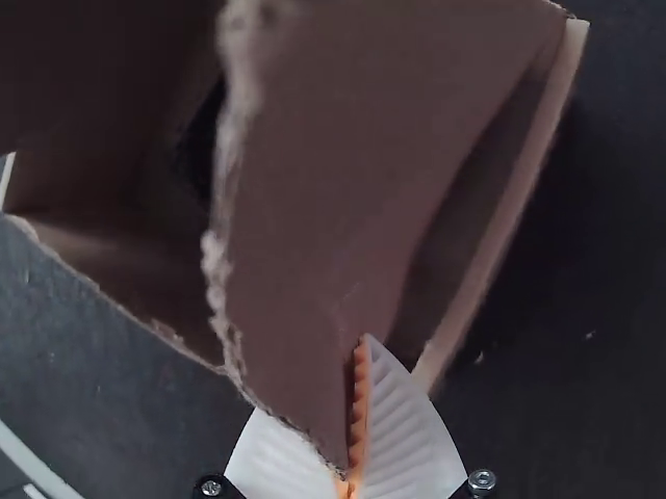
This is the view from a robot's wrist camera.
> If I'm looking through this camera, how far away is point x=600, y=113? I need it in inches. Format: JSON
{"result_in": 7.7}
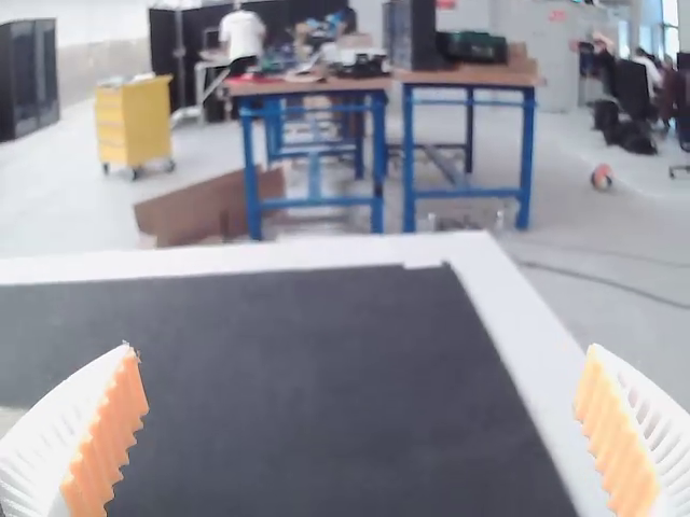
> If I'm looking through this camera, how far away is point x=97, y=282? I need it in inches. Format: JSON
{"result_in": 38.9}
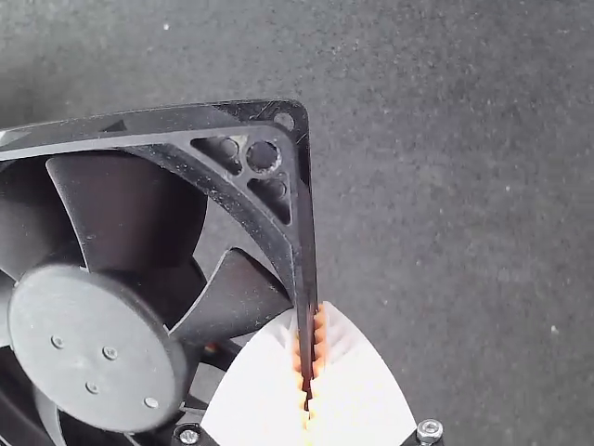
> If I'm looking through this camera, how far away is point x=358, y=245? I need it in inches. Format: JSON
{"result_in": 9.5}
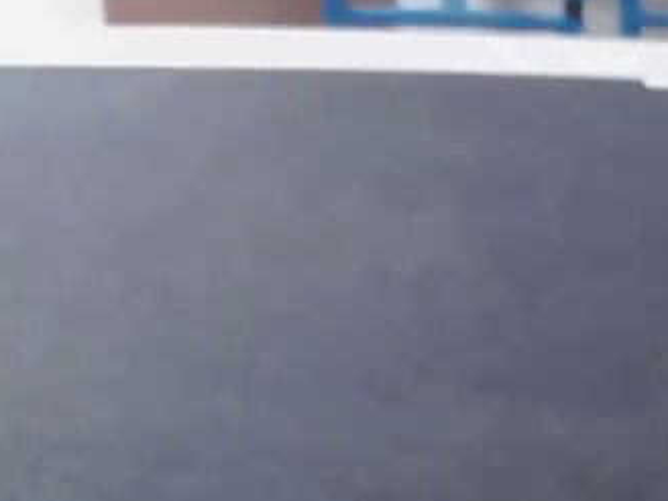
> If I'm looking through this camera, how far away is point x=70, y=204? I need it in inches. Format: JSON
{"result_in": 28.8}
